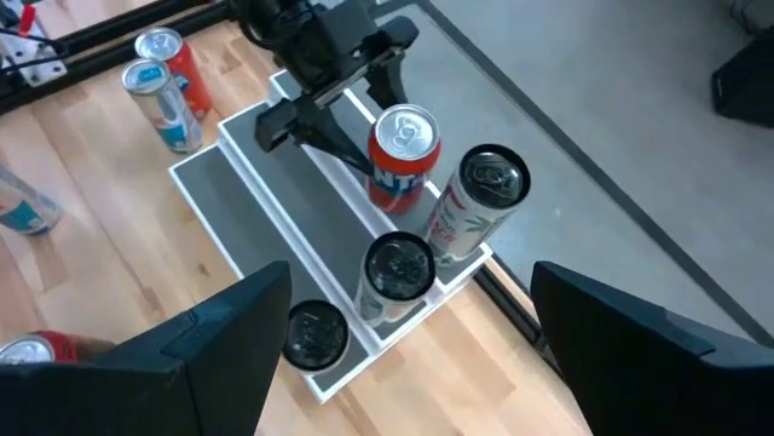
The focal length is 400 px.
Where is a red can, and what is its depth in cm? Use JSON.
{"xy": [404, 138], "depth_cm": 33.3}
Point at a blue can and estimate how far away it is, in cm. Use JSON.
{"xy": [30, 212], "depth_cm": 46.3}
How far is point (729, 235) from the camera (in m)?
1.633
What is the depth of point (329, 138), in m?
0.345
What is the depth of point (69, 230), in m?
0.504
